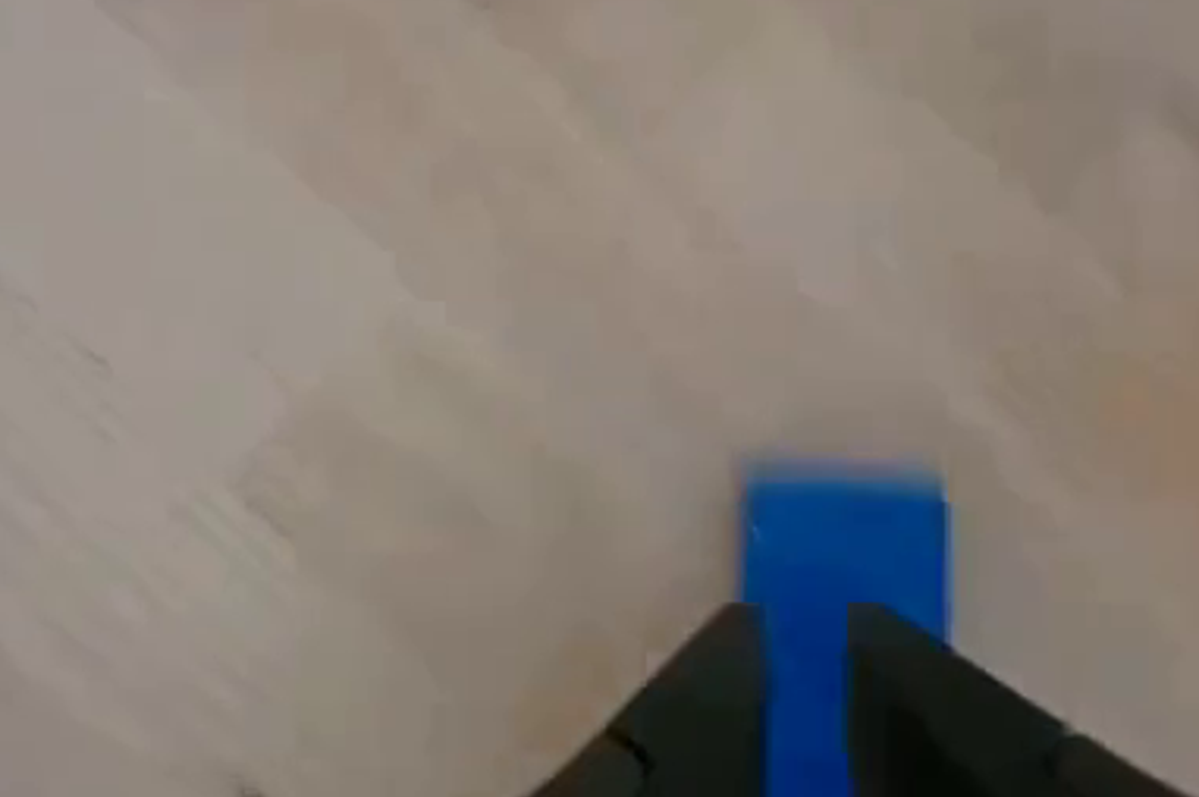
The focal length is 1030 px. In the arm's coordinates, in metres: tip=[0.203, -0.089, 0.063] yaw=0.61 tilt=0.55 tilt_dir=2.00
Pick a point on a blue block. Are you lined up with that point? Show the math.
Blue block: pixel (845, 525)
Where the gripper would land: (718, 657)
Gap right in the image ≈ 0.020 m
Gap up in the image ≈ 0.022 m
Image right, in the arm's axes = (cos(yaw), sin(yaw)) = (cos(0.61), sin(0.61)) = (0.820, 0.573)
Image up, in the arm's axes = (-sin(yaw), cos(yaw)) = (-0.573, 0.820)
Move = gap right · image right + gap up · image up = 0.020 · (0.820, 0.573) + 0.022 · (-0.573, 0.820) = (0.004, 0.029) m
Goal = tip + move = (0.203, -0.089) + (0.004, 0.029) = (0.207, -0.060) m
Length of the move = √(0.004² + 0.029²) = 0.029 m
Lined up (within 0.02 m)? 0.029 ≥ 0.02, so no
